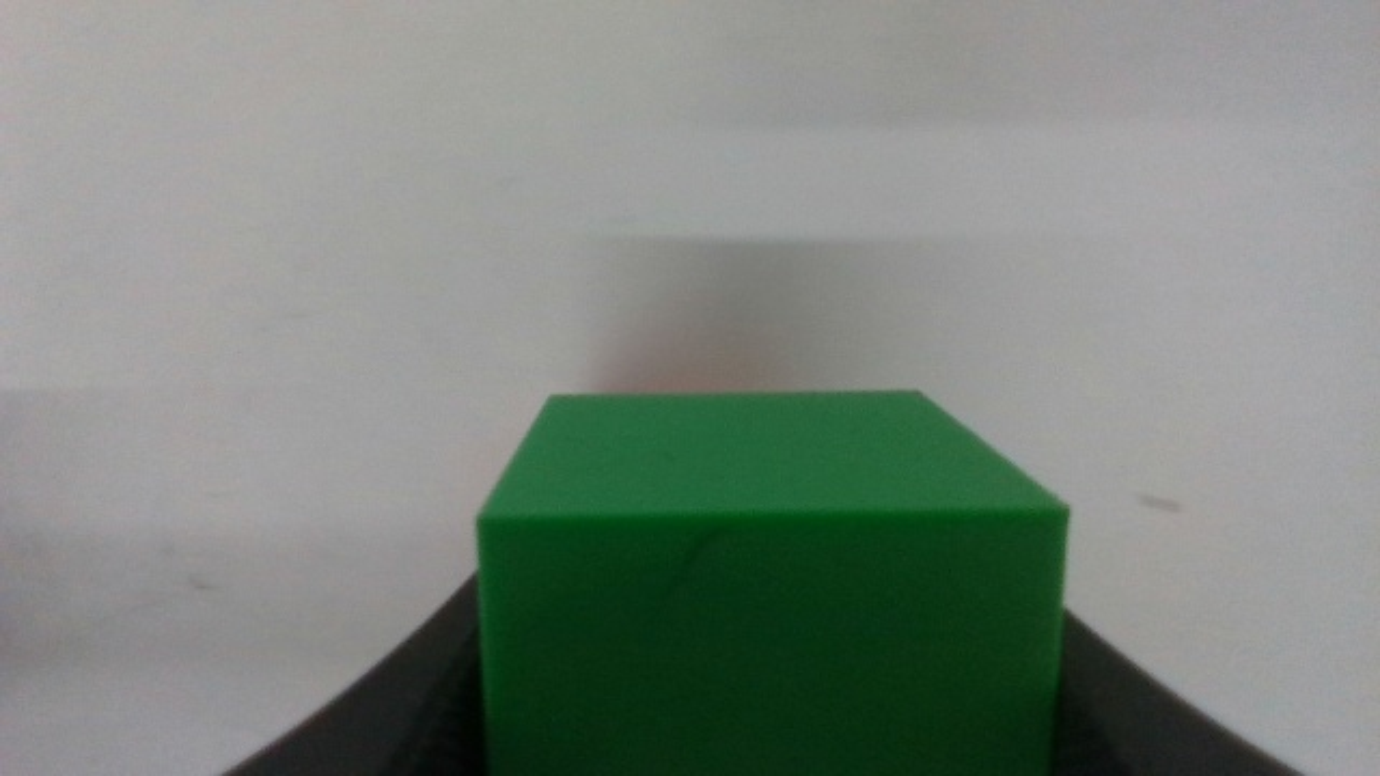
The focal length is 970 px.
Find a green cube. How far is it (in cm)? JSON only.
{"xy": [773, 557], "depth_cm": 9.0}
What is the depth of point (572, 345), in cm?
24.6
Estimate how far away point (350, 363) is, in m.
0.246
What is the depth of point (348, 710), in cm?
8.4
